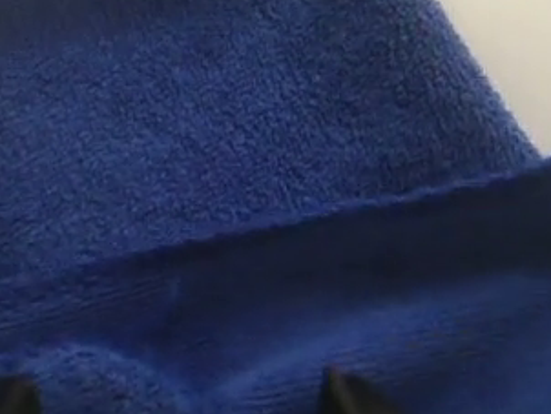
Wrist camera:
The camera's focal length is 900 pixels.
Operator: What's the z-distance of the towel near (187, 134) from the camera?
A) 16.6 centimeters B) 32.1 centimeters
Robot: A) 16.6 centimeters
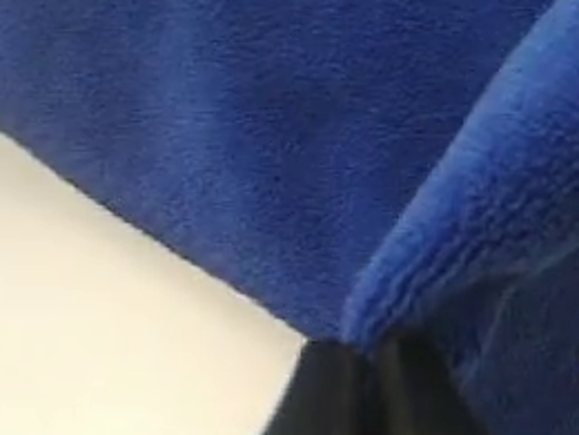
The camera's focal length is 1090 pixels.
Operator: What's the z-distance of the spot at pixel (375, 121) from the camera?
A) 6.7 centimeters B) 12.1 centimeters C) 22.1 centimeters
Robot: C) 22.1 centimeters
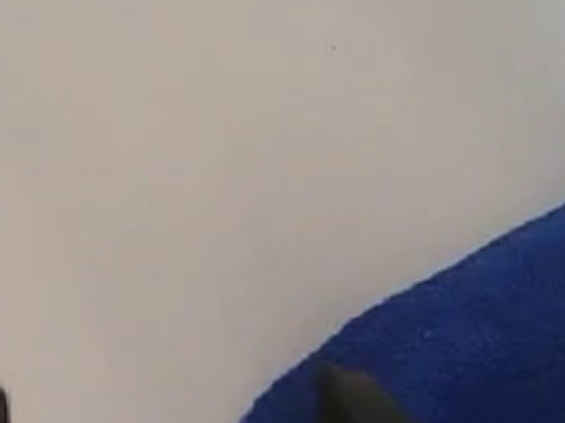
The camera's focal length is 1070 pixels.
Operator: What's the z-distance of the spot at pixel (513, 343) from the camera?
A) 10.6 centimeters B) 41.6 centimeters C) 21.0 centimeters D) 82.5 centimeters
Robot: C) 21.0 centimeters
